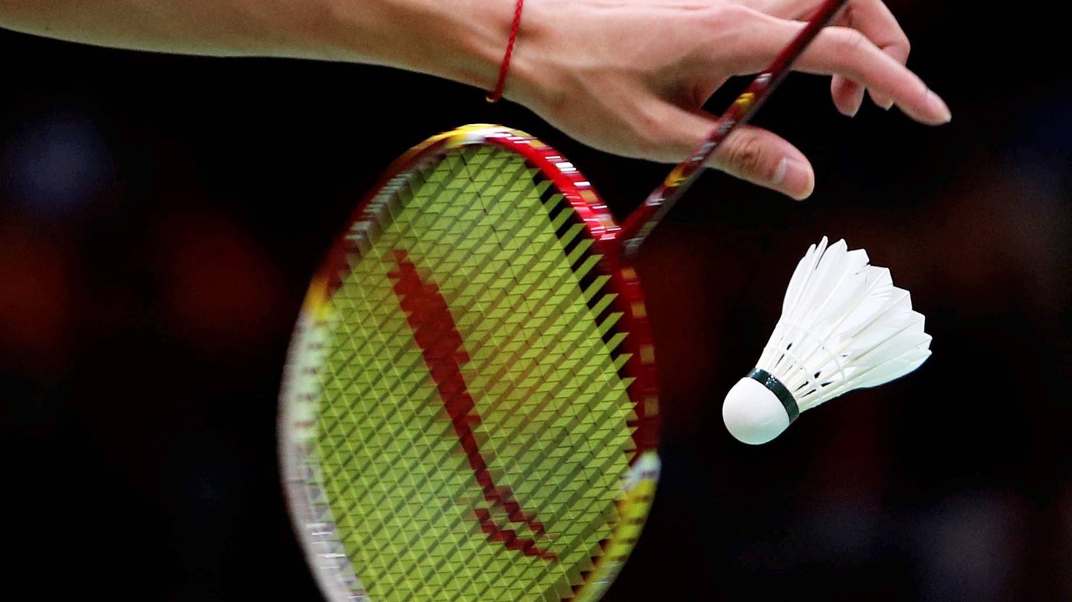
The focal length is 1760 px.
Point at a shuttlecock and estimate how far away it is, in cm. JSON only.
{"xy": [827, 342], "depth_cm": 69.8}
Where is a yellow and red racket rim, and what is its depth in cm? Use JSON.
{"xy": [622, 302], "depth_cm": 59.6}
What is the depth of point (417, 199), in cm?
70.2
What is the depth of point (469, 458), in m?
0.667
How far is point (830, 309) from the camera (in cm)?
70.3
